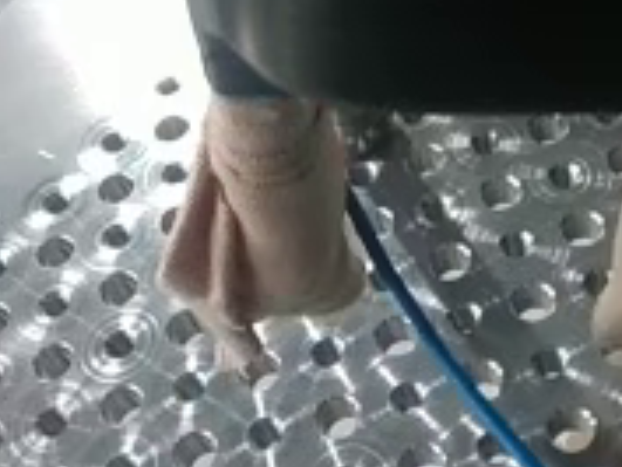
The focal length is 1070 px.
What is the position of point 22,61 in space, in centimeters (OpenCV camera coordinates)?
(-7.4, -4.5, 28.6)

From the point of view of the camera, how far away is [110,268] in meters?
0.24

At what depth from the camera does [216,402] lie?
215 mm

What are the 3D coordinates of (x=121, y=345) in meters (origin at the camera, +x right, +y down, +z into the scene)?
(-0.039, 0.023, 0.229)

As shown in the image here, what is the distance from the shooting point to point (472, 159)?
0.23 meters

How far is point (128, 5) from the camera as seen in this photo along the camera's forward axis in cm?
28.9

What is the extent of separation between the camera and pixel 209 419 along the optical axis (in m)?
0.21

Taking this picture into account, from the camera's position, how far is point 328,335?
0.22m

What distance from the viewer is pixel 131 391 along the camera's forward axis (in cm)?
22.2

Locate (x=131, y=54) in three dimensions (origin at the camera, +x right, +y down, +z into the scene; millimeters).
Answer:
(-45, -46, 278)

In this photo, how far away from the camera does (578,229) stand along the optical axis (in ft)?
0.71

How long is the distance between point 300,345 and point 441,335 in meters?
0.03

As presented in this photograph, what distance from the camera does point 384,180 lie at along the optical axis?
235 mm

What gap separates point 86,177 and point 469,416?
111 millimetres

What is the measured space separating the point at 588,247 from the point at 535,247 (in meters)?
0.01

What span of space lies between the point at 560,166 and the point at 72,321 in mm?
110

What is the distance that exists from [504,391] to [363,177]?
0.06 meters
